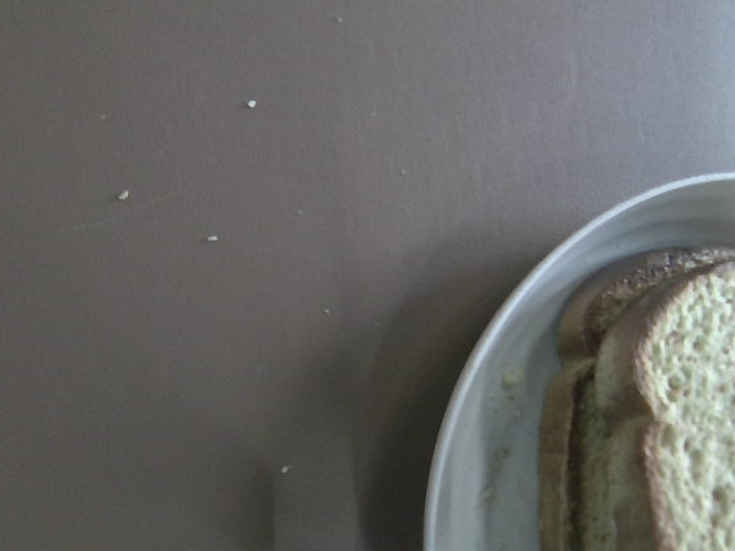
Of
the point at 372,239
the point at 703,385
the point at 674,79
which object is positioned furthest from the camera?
the point at 674,79

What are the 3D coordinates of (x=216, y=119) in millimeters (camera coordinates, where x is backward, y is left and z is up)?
(-162, 40, 42)

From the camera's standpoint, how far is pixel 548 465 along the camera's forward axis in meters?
0.172

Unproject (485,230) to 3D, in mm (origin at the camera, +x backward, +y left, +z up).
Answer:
(-180, -35, 14)

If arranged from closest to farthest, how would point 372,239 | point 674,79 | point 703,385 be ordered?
point 703,385
point 372,239
point 674,79

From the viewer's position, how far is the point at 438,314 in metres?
0.177

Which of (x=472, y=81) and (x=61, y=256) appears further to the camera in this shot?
(x=472, y=81)

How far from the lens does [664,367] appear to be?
14.4 cm

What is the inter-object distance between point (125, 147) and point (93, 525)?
0.322 ft

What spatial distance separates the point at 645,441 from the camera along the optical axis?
141 mm

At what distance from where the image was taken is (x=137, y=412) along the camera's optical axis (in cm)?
15.8

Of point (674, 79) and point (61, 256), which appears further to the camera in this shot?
point (674, 79)

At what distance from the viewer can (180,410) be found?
0.161 metres

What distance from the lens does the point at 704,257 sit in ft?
0.572

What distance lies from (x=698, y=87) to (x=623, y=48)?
0.031m

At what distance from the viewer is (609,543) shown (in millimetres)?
152

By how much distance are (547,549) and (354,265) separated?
9.9 cm

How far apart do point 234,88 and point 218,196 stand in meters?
0.030

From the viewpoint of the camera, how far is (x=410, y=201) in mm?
175

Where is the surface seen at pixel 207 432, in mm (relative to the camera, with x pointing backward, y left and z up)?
(-162, 43, -42)

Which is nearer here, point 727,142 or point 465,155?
point 465,155

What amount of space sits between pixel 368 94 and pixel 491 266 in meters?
0.062
